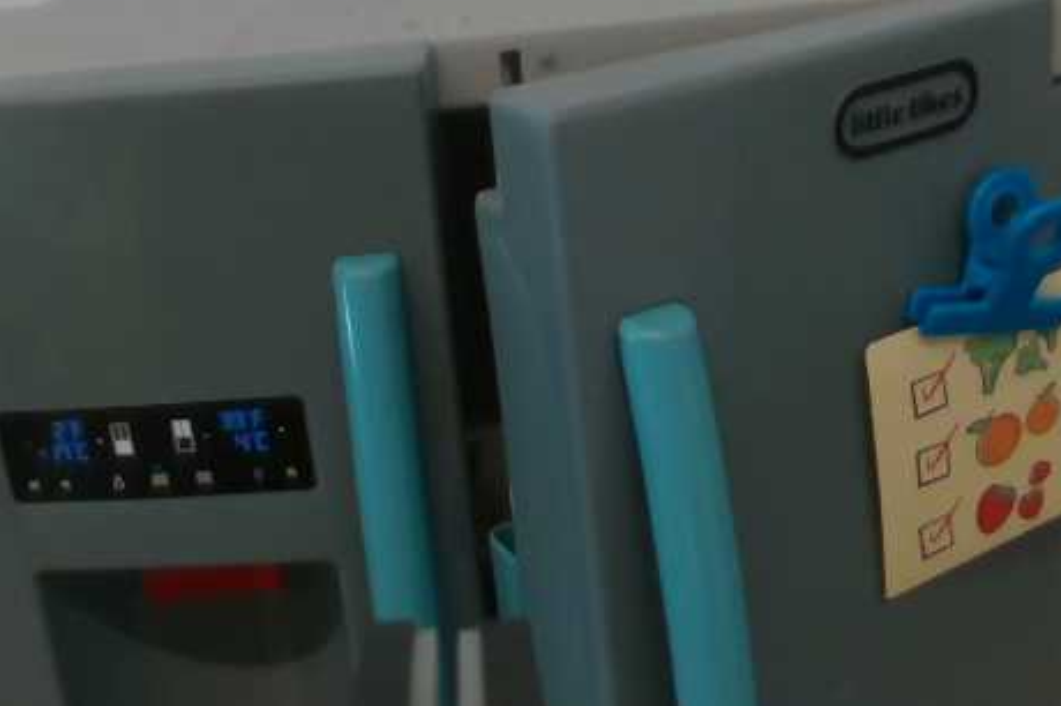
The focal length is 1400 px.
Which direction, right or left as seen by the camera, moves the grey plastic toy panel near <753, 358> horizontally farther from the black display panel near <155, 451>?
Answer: Right
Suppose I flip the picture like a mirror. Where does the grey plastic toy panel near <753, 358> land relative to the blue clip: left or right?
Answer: Right
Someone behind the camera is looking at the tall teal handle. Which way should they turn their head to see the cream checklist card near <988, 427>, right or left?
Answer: Right
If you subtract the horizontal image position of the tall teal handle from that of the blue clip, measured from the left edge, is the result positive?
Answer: Yes
